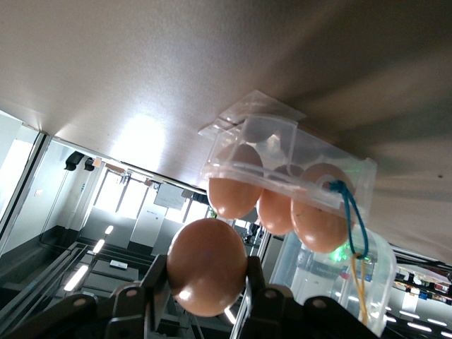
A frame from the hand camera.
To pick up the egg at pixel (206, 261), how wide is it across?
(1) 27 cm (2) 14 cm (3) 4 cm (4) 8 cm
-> 3
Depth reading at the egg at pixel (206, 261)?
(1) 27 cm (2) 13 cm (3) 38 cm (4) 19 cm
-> 2
